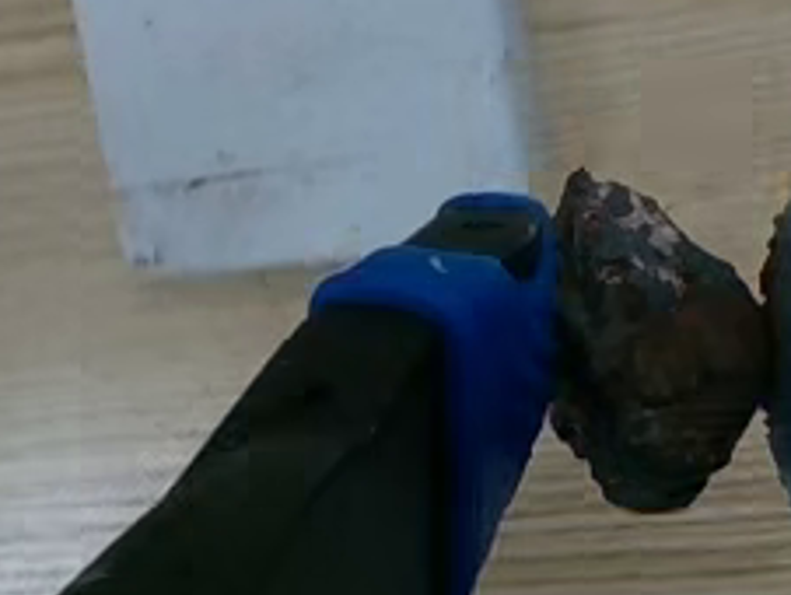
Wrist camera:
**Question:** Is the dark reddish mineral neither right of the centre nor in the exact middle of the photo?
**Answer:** No.

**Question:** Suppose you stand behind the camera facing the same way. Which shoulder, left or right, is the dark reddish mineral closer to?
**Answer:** Right.

